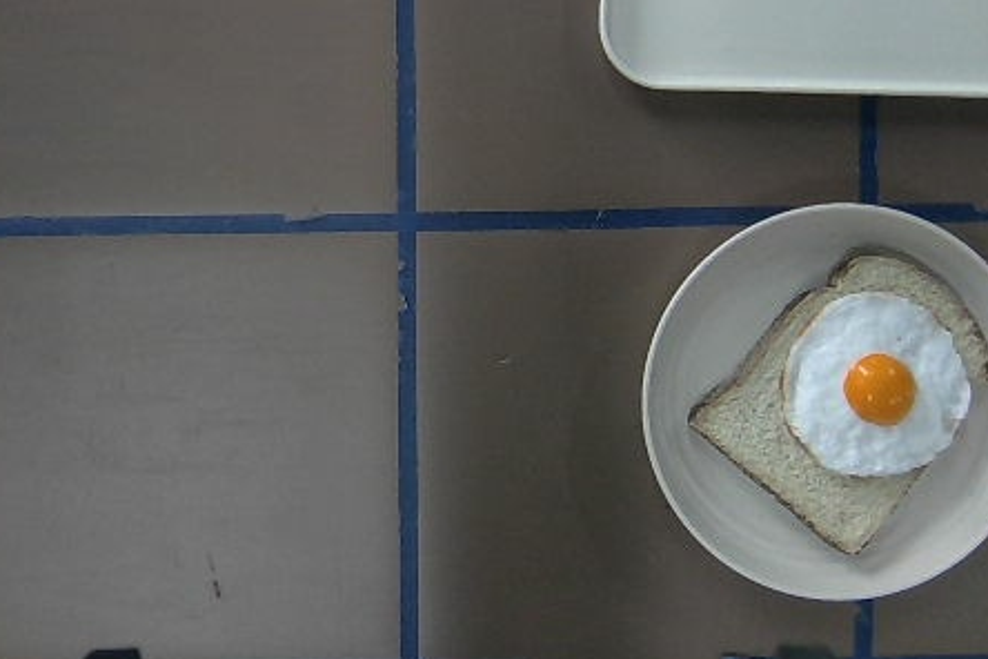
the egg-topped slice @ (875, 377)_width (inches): 3.6
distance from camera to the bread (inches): 20.4
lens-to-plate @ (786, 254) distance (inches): 20.7
